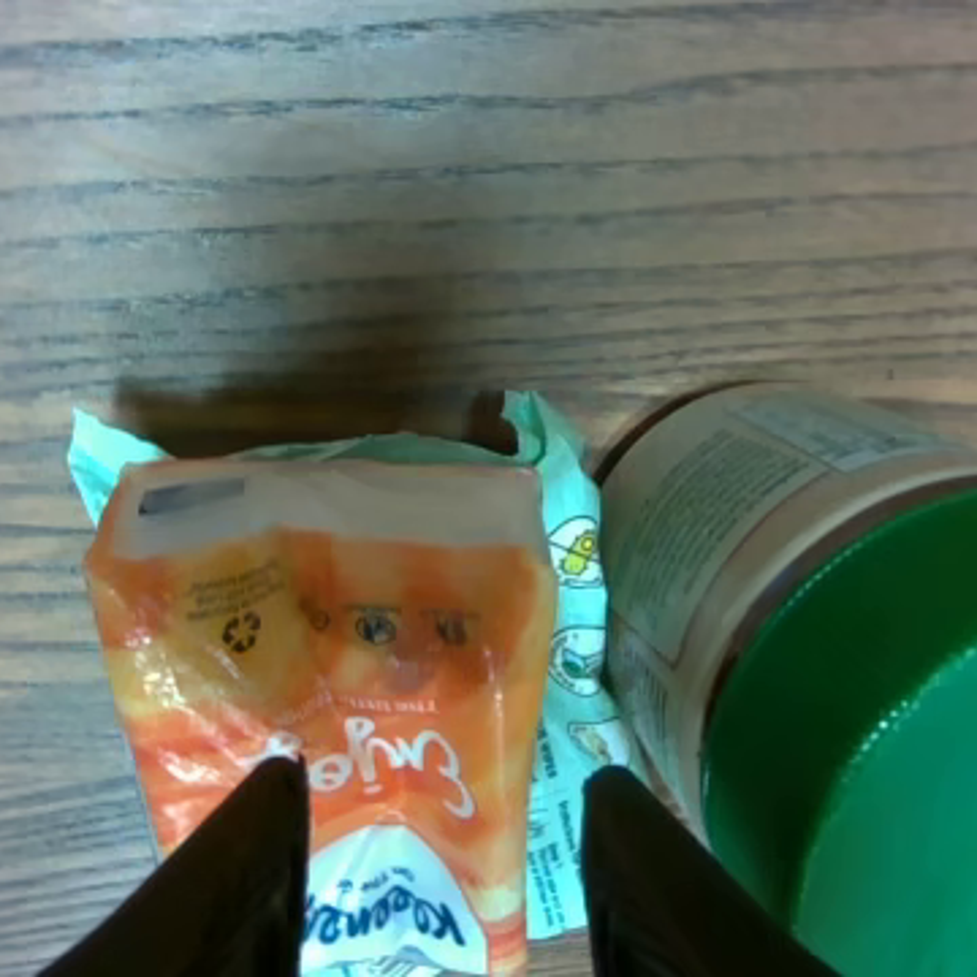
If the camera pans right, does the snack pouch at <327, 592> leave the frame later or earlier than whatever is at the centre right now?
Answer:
Earlier
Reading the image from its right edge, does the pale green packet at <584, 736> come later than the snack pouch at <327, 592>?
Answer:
No
